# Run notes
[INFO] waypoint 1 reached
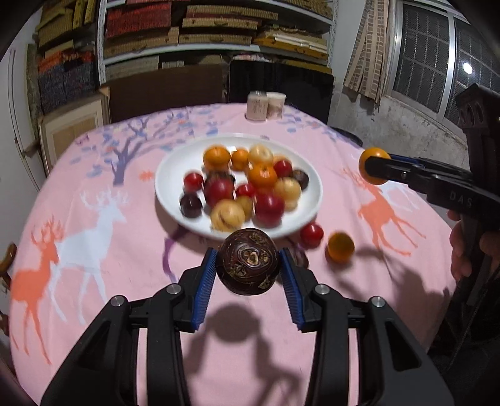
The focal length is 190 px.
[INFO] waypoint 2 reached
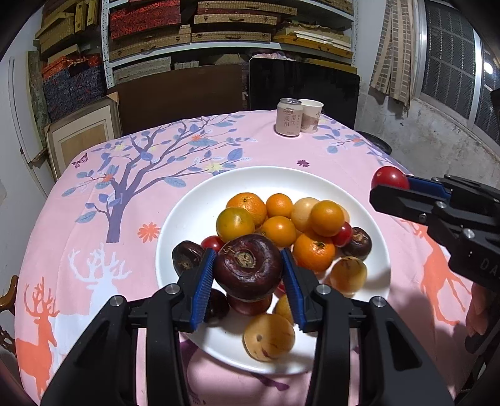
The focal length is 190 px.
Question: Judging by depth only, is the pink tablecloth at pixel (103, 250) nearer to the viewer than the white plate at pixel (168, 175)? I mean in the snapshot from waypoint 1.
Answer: Yes.

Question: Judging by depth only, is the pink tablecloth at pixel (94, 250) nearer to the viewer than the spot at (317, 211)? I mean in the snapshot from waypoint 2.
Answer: No.

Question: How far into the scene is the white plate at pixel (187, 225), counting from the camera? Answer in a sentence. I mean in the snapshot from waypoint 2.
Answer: The camera depth at the white plate at pixel (187, 225) is 21.6 cm.

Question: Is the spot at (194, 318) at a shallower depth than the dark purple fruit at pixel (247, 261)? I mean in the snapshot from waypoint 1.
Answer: Yes.

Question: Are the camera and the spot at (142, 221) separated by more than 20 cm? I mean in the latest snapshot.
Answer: Yes.

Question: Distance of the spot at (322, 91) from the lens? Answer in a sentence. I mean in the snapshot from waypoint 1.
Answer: The spot at (322, 91) has a depth from the camera of 145.2 cm.

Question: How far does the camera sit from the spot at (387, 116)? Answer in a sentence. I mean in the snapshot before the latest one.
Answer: As far as I can tell, the spot at (387, 116) is 111.7 cm from the camera.

